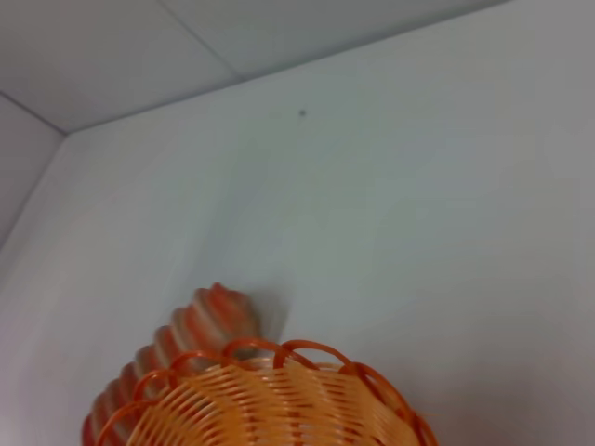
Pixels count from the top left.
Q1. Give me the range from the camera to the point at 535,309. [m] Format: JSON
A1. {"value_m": 0.258}

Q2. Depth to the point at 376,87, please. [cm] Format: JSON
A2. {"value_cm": 41.7}

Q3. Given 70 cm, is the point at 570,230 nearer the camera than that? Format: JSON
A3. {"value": true}

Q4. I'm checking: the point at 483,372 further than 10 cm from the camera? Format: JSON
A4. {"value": true}

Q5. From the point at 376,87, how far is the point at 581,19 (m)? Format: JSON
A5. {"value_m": 0.141}

